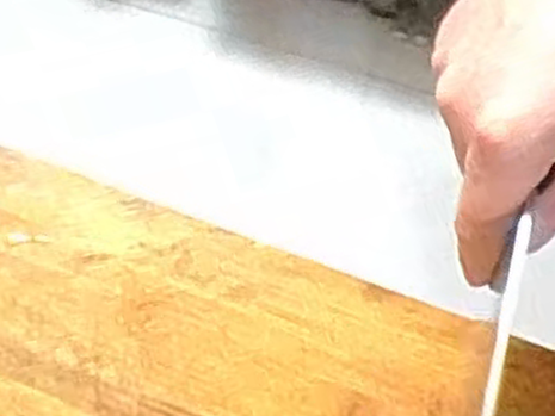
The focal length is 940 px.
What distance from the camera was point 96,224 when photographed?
19.36 inches

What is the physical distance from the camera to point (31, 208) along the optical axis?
1.620 feet

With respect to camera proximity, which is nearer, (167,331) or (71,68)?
(167,331)

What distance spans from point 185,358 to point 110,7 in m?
1.246

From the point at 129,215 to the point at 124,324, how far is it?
59 millimetres

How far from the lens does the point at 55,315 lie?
1.551ft

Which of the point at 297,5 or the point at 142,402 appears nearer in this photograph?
the point at 142,402

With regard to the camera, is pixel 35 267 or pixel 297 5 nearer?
pixel 35 267

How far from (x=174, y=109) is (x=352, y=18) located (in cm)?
39.7

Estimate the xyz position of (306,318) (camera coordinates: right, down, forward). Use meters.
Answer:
(0.014, 0.055, 0.475)

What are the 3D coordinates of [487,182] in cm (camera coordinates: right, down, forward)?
(7.4, -0.9, 33.5)

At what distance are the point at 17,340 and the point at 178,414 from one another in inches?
3.48

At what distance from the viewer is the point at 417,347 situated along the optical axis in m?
0.469

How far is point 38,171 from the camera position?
49.8 cm

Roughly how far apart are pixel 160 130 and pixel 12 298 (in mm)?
1353

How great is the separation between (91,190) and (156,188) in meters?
1.378

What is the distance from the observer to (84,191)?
0.497m

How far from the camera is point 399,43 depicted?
1.559 meters

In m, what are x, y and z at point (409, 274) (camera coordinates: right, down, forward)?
(0.270, 0.135, 1.952)

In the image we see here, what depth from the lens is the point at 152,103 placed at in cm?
176.0

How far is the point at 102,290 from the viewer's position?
478 mm
